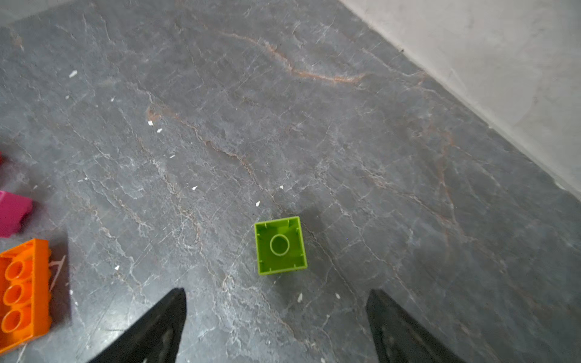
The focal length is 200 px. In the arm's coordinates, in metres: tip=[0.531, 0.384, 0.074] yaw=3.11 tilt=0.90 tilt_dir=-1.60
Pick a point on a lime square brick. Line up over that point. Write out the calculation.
Lime square brick: pixel (280, 244)
Going straight down, the gripper lands at: (281, 293)
Gap right in the image ≈ -0.001 m
Gap up in the image ≈ 0.028 m
Image right, in the arm's axes = (cos(yaw), sin(yaw)) = (cos(3.11), sin(3.11)) = (-1.000, 0.032)
Image up, in the arm's axes = (-sin(yaw), cos(yaw)) = (-0.032, -1.000)
Move = gap right × image right + gap up × image up = -0.001 × (-1.000, 0.032) + 0.028 × (-0.032, -1.000) = (0.000, -0.028) m
Goal = tip + move = (0.531, 0.384) + (0.000, -0.028) = (0.531, 0.356) m
Distance to move = √(0.000² + (-0.028)²) = 0.028 m
Lined up already (within 0.02 m)? 0.028 ≥ 0.02, so no
